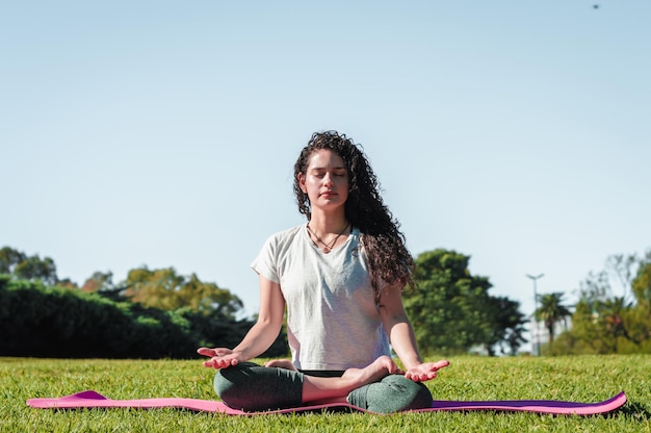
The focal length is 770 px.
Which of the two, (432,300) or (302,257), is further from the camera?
(432,300)

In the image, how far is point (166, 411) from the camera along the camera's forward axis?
15.7 feet

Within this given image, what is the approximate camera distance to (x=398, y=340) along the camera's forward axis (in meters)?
4.80

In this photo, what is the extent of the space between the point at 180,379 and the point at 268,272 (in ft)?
8.75

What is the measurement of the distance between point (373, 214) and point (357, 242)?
30 cm

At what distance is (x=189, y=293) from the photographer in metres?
53.3

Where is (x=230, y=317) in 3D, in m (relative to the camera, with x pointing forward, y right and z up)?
(27.70, -3.43, -3.66)

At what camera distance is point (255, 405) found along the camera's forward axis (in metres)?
4.71

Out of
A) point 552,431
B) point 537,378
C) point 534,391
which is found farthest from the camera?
point 537,378

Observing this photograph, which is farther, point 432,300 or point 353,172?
point 432,300

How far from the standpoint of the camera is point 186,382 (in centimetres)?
703

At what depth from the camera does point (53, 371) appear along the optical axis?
9.37m

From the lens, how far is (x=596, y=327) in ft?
153

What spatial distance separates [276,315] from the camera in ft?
17.1

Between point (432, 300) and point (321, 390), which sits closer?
point (321, 390)

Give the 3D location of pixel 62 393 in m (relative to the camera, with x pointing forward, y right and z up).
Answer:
(6.32, -2.16, -1.46)

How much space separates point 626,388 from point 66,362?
9192 mm

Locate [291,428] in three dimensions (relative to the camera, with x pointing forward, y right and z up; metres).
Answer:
(4.06, -0.18, -1.12)

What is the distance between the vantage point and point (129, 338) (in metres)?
22.1

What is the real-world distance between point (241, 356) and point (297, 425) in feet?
2.46

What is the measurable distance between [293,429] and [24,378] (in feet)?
16.0

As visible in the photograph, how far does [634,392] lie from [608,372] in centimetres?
214

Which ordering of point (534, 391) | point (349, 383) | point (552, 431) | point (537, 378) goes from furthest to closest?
point (537, 378) > point (534, 391) > point (349, 383) > point (552, 431)
